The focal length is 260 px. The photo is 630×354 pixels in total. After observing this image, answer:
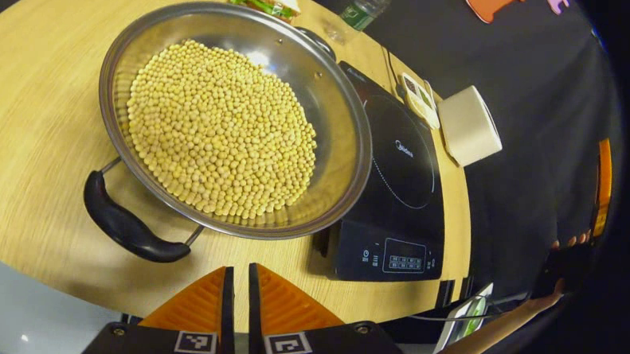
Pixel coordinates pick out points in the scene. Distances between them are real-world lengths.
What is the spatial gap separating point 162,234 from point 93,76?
0.660 ft

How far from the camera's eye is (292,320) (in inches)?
3.58

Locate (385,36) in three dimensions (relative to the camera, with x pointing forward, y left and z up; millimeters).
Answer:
(621, -238, 441)

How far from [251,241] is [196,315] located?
15.0 cm

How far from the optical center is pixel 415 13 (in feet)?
1.74

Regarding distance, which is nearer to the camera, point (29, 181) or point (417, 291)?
point (29, 181)

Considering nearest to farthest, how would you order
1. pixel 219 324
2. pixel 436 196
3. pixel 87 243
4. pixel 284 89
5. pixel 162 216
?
pixel 219 324 < pixel 87 243 < pixel 162 216 < pixel 284 89 < pixel 436 196

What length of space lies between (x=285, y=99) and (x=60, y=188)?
0.27 m

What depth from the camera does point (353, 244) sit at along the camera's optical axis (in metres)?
0.26

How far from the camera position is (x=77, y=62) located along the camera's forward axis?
15.5 centimetres

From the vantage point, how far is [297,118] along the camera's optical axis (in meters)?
0.30

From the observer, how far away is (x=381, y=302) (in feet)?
1.06

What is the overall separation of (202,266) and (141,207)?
0.08 m

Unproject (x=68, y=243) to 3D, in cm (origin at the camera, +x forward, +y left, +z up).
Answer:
(12.1, 18.0, -6.9)

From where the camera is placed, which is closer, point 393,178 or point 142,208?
point 142,208

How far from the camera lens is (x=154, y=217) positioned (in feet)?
0.59

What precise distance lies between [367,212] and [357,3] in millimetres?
500

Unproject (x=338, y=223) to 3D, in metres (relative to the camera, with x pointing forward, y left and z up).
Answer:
(0.262, -0.026, -0.054)

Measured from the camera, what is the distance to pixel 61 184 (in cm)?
12.9

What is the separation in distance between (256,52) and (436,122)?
536mm

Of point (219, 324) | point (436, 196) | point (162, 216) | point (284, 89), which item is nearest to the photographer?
point (219, 324)

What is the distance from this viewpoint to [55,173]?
0.13m

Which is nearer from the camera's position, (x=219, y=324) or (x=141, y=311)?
(x=219, y=324)
